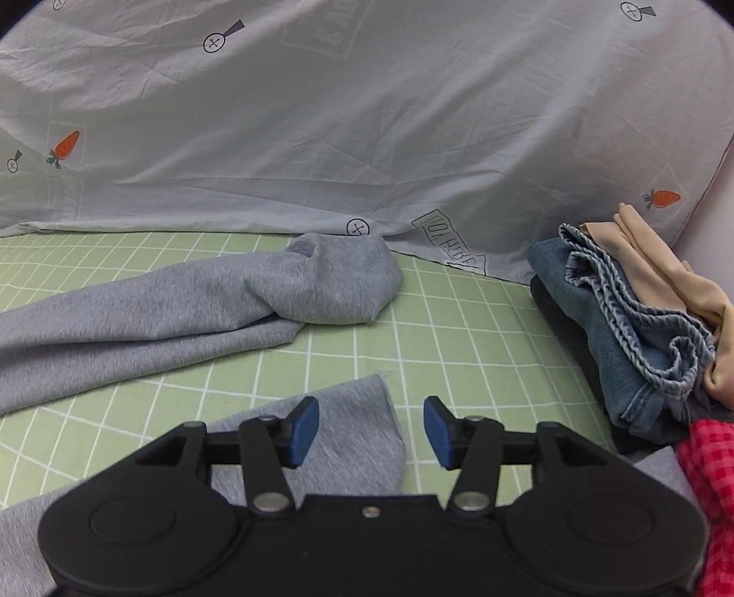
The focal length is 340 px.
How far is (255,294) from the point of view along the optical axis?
0.270 metres

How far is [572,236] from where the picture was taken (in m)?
0.286

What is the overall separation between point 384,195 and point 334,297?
17.9cm

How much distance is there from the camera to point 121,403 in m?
0.199

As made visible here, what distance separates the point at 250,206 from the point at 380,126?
0.623ft

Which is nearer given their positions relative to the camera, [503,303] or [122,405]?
[122,405]

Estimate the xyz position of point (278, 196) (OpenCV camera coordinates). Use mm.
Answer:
(-121, -153, 401)

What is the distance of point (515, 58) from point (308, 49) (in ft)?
0.737

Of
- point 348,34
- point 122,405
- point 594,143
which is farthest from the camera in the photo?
point 594,143

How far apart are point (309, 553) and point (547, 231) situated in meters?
0.462

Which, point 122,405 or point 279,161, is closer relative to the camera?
point 122,405

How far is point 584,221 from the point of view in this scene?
0.388 m

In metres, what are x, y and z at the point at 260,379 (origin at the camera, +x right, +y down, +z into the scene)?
(-0.087, 0.047, 0.247)

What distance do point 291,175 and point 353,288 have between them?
186 millimetres

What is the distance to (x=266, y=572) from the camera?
0.038 metres

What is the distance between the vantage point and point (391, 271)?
0.356 meters

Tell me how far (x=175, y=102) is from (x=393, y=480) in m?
0.449

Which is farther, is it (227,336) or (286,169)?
(286,169)

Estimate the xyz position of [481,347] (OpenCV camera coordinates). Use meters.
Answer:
(0.104, 0.029, 0.319)

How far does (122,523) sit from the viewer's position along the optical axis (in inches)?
1.56

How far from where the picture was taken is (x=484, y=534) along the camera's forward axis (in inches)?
1.83

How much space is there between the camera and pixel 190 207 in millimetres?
389

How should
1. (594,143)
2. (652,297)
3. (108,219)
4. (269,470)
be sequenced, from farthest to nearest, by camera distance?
(108,219) > (594,143) > (652,297) > (269,470)
